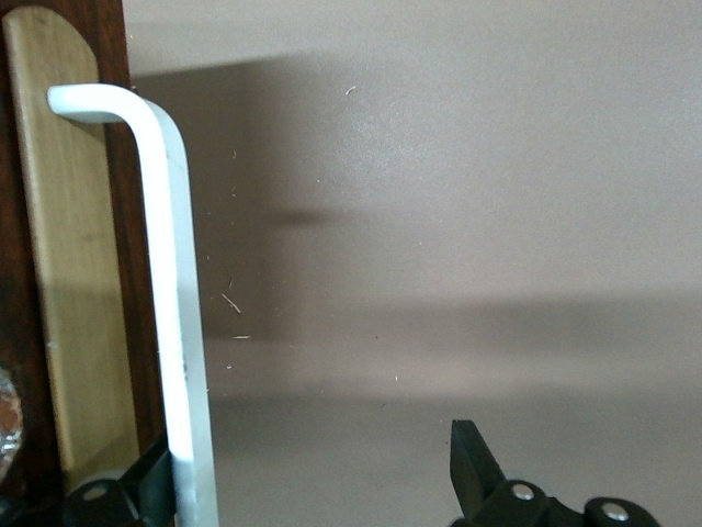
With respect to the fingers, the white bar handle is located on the left.
